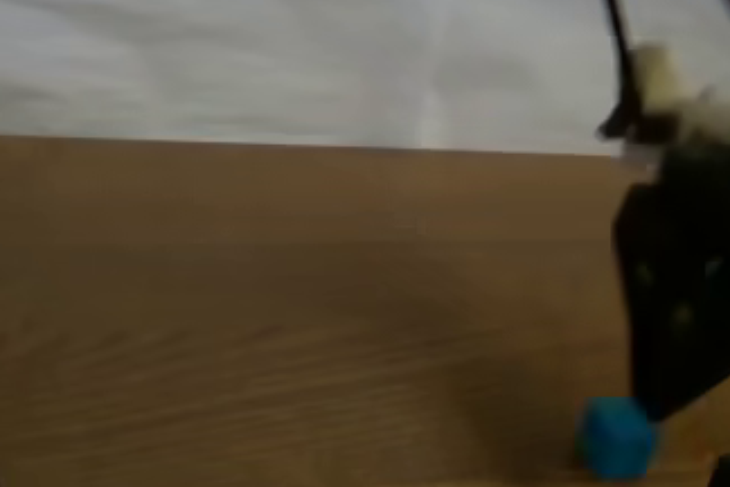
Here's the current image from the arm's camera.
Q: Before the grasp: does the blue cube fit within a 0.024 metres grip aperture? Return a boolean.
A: false
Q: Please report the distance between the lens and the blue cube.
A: 0.350 metres
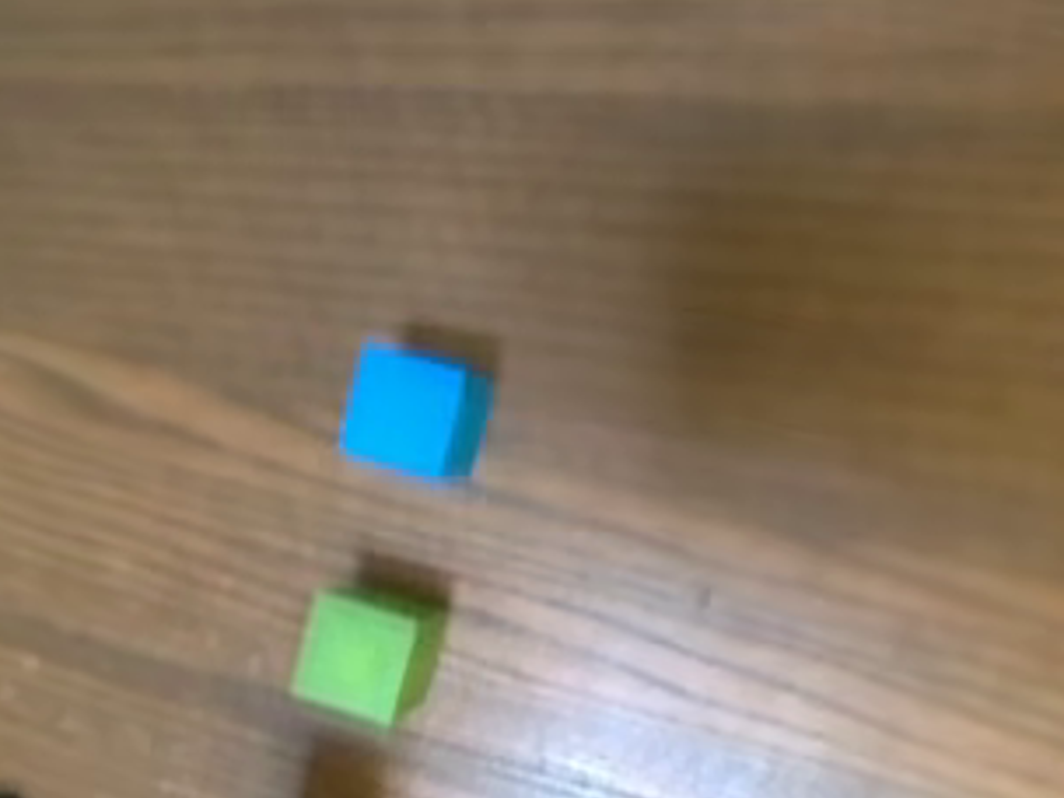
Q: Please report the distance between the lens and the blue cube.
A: 0.279 metres
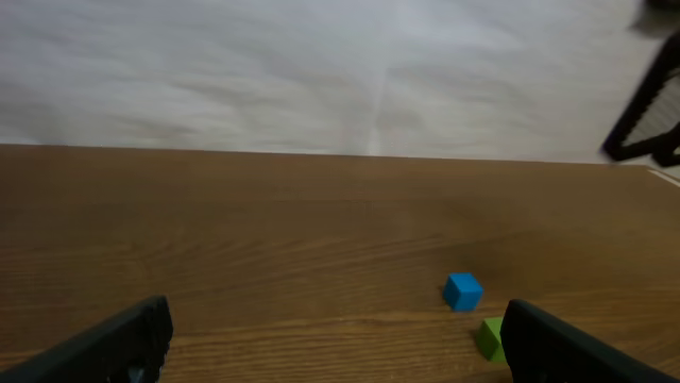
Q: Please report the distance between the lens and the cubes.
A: 0.351 metres
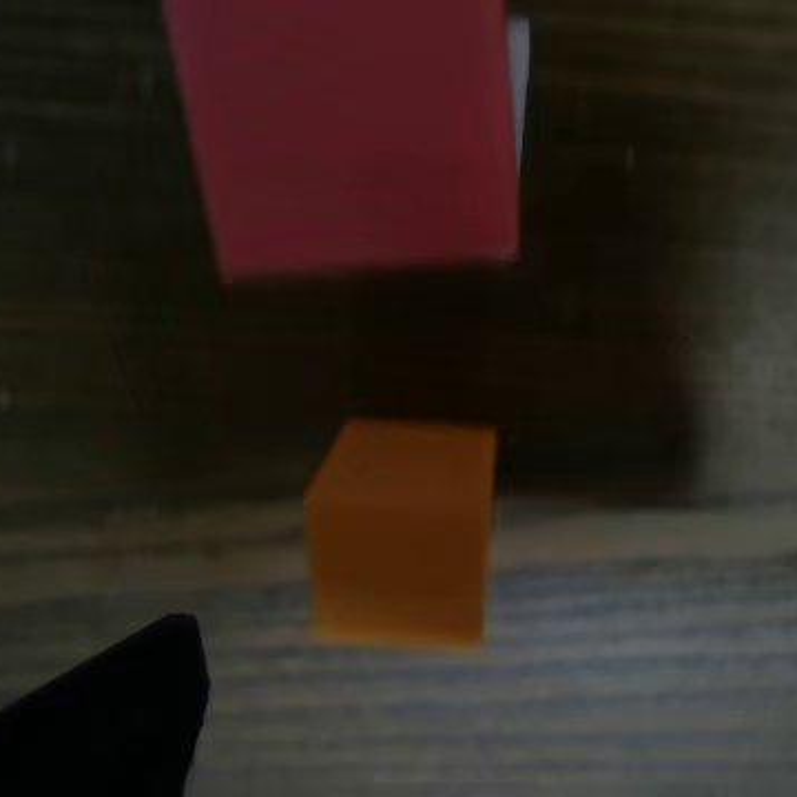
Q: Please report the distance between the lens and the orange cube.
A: 0.100 metres
